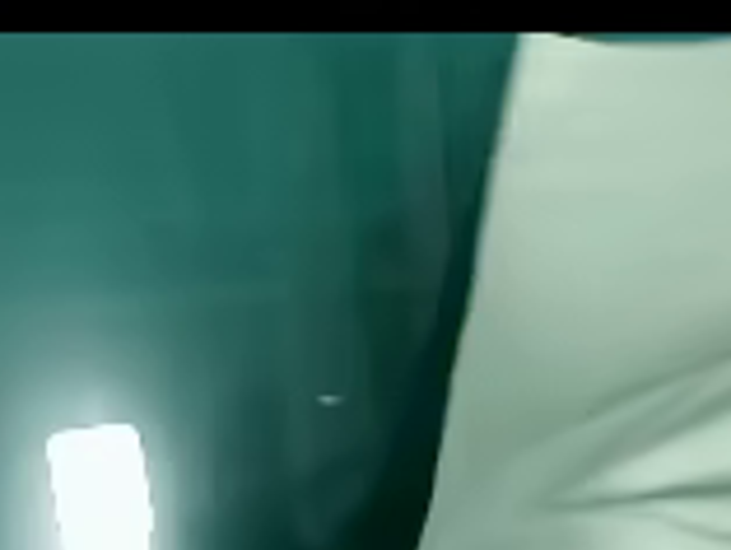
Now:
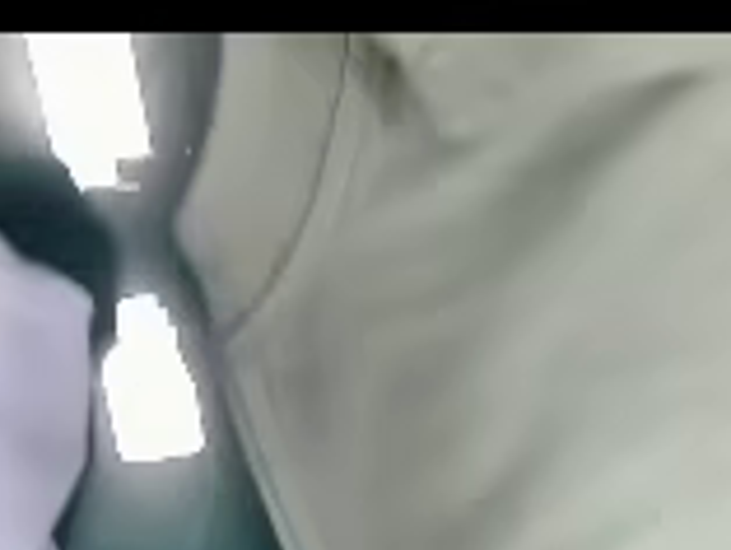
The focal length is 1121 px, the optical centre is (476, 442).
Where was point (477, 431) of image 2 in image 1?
out of view
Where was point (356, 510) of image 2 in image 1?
out of view
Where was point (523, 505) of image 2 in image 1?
out of view
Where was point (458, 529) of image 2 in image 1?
out of view
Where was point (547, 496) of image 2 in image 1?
out of view
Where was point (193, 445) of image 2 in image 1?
out of view
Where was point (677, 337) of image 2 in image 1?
out of view
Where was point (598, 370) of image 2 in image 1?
out of view
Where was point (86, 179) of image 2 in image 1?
out of view
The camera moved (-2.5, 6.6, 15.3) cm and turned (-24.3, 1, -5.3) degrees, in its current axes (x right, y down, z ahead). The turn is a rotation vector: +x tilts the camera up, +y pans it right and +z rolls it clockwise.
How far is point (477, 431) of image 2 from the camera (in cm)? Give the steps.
In image 1: out of view, so can't triangulate
Depth by eye ≈ 27.0 cm
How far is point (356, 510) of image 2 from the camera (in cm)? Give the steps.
In image 1: out of view, so can't triangulate
Depth by eye ≈ 27.2 cm
